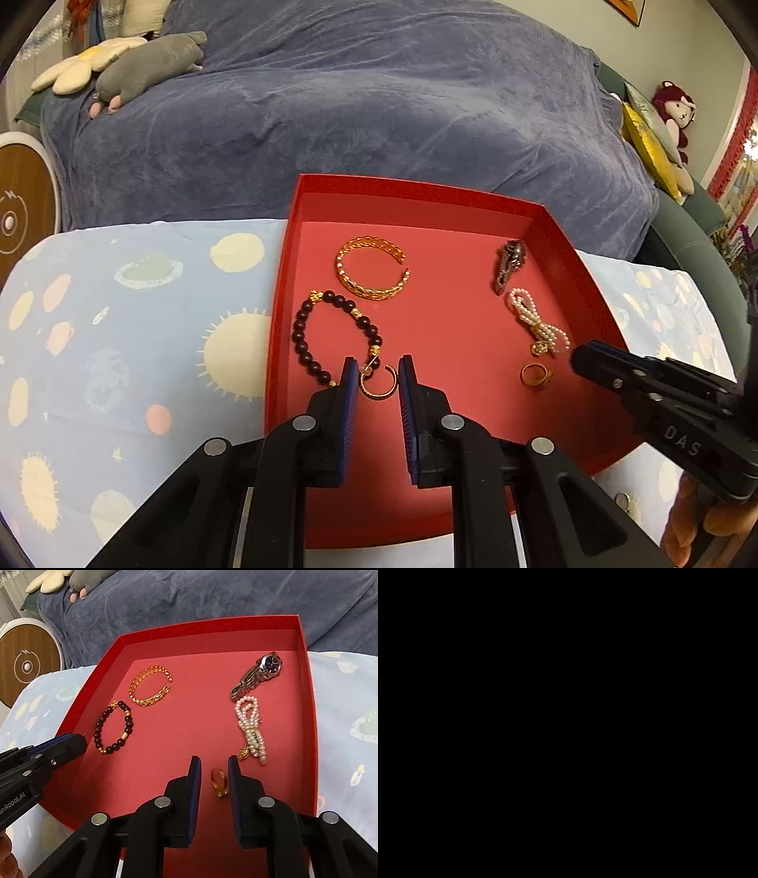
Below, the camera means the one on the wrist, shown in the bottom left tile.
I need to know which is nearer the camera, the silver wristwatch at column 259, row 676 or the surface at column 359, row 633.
silver wristwatch at column 259, row 676
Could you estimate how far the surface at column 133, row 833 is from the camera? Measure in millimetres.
63
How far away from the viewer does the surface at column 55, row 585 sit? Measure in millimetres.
794
